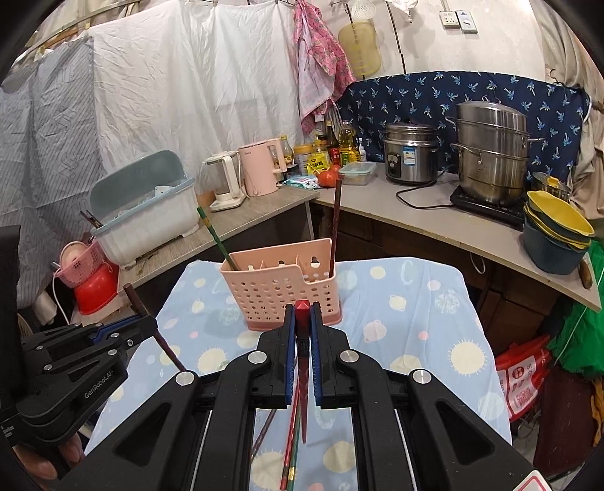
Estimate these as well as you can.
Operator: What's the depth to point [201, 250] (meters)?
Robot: 0.674
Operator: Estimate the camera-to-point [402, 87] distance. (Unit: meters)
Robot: 0.878
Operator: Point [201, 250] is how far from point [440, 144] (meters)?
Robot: 1.160
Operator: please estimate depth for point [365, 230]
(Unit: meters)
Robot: 0.941
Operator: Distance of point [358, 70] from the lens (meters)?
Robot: 1.073
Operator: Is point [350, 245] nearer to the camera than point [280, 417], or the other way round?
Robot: point [280, 417]
